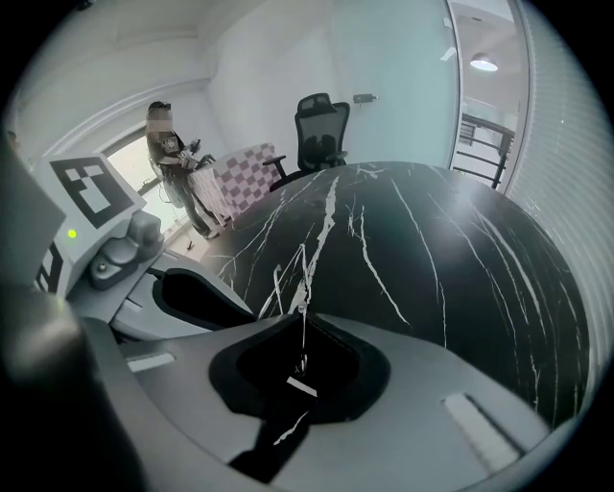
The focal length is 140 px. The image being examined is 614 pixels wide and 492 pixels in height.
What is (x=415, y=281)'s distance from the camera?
14.0cm

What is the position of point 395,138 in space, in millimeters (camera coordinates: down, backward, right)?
(-967, -1042, 835)

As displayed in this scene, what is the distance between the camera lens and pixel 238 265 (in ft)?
0.715

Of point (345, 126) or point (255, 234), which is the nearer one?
point (255, 234)

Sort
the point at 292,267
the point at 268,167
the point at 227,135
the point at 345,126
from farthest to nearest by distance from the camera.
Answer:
1. the point at 227,135
2. the point at 268,167
3. the point at 345,126
4. the point at 292,267

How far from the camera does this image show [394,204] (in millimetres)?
244

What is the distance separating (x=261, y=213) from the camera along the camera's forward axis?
0.316 m

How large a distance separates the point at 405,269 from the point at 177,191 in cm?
188.9

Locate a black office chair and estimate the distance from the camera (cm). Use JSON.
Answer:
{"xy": [322, 124], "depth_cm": 102.5}

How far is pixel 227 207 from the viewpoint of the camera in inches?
41.55

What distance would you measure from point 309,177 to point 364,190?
0.186m

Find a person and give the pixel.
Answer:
[177,168]

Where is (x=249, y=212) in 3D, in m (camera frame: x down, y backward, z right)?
(-0.073, -0.335, -0.137)

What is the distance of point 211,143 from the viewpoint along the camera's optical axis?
1.945 metres

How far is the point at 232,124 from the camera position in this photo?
5.665 ft

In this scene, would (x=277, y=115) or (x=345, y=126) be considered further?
(x=277, y=115)

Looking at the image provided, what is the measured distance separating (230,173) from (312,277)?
1.135 metres

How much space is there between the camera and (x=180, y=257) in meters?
0.118

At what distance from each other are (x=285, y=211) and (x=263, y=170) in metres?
1.125
